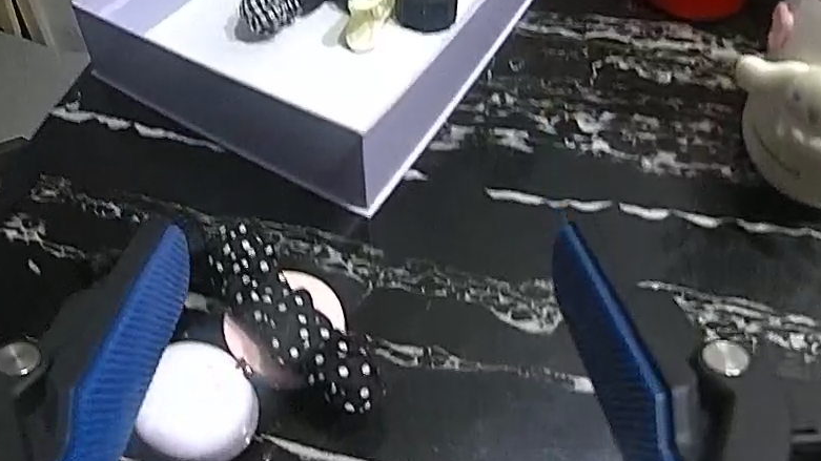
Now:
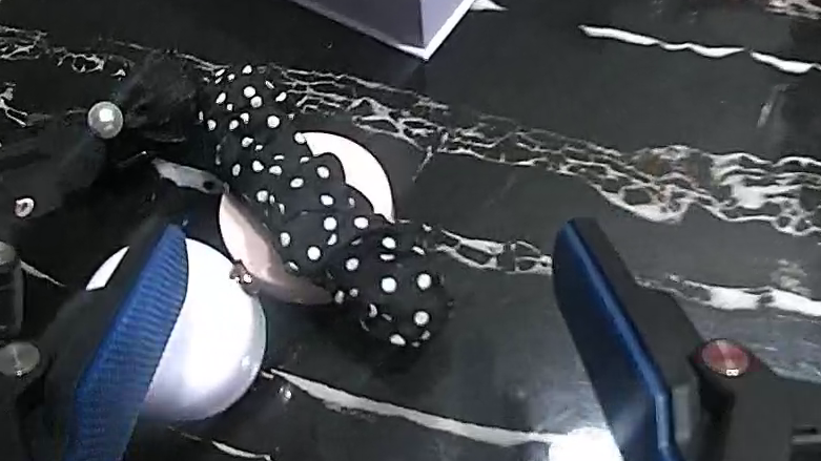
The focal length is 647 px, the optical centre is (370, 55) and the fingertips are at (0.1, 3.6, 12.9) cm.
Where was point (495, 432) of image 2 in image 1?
out of view
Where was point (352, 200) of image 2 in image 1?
[318, 319]
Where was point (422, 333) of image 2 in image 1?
[365, 403]
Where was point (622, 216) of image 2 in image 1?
[510, 330]
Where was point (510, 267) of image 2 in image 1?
[427, 364]
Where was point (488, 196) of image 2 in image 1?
[412, 316]
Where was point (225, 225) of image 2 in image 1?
[228, 334]
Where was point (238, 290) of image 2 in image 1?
[239, 376]
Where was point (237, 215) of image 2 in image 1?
[237, 328]
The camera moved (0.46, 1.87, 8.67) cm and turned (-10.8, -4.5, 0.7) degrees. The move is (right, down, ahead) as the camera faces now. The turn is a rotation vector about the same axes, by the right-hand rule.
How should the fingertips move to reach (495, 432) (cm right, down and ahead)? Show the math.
Match in image 1: out of view, so can't triangulate
Estimated depth ≈ 15.2 cm
Right of the camera ≈ 3.4 cm
Down from the camera ≈ 10.2 cm
From the fingertips = (right, down, depth) - fingertips = (3.4, 10.2, 15.2) - (0.1, 3.6, 12.9) = (3.3, 6.6, 2.3) cm
If I closed now, would that point be between the fingertips? no
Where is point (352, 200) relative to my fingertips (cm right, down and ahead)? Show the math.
Match in image 1: (318, 319)
Lens distortion: too large to triangulate
Estimated depth ≈ 15.9 cm
Right of the camera = (x - centre x) × depth / focal length = (352 - 370) × 15.9 / 647 = -0.4 cm
Down from the camera = (y - centre y) × depth / focal length = (200 - 55) × 15.9 / 647 = 3.6 cm
From the fingertips = (right, down, depth) - fingertips = (-0.4, 3.6, 15.9) - (0.1, 3.6, 12.9) = (-0.5, 0.0, 3.0) cm
If I closed now, would that point be between the fingertips? no
